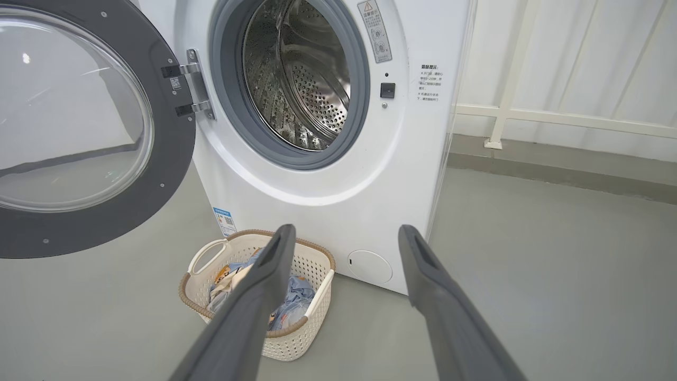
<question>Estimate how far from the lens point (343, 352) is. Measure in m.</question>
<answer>0.498</answer>
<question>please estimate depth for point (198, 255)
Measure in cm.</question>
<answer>54.3</answer>
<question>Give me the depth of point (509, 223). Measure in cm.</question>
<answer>79.0</answer>
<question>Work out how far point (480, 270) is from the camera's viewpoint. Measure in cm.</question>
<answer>64.4</answer>
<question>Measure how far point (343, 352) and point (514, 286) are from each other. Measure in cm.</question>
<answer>42.2</answer>
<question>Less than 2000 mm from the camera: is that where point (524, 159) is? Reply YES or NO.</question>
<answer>YES</answer>
